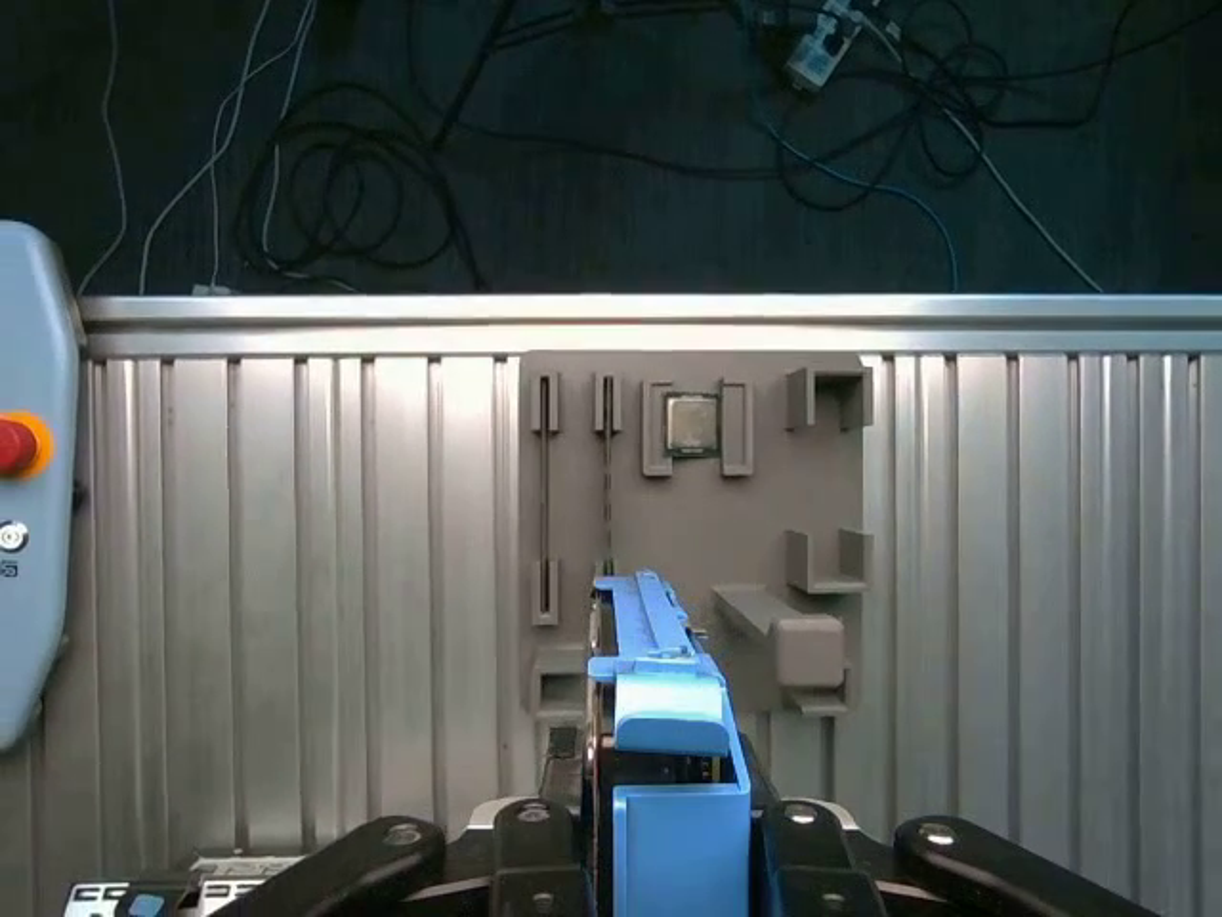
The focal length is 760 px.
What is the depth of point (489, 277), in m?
1.296
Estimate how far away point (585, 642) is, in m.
0.450
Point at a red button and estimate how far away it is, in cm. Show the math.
Position in the image: (20, 444)
Edges: (19, 423), (19, 474)
Span in pixels = 474 - 423 = 51 px
True span ≈ 2.8 cm
Distance from the camera = focal length · true span / span in pixels = 760 · 2.8 / 51 = 41.7 cm
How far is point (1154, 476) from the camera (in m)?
0.475
